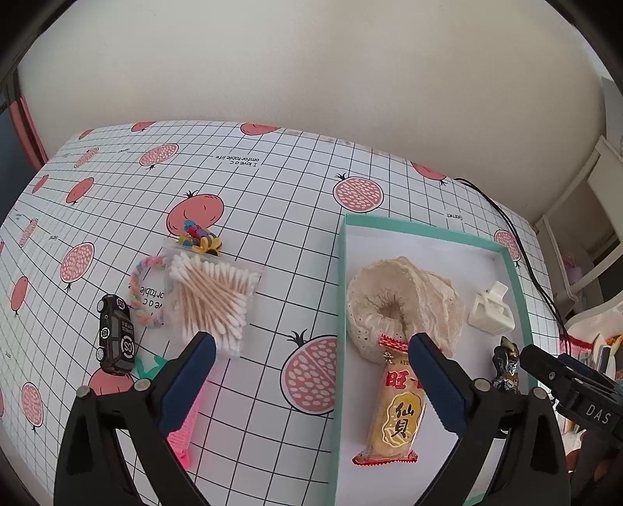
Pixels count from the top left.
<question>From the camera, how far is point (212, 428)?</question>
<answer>~145 millimetres</answer>
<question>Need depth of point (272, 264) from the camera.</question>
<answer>~244 millimetres</answer>
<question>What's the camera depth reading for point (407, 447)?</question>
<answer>~125 millimetres</answer>
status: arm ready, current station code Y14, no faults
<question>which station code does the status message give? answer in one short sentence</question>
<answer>the station code is Y14.</answer>
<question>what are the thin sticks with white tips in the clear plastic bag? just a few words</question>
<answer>cotton swabs</answer>
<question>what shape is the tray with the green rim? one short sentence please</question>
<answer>the tray is rectangular.</answer>
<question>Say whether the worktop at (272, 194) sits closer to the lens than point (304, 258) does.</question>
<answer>nope</answer>
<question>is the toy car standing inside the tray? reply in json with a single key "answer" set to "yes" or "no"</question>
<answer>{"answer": "no"}</answer>
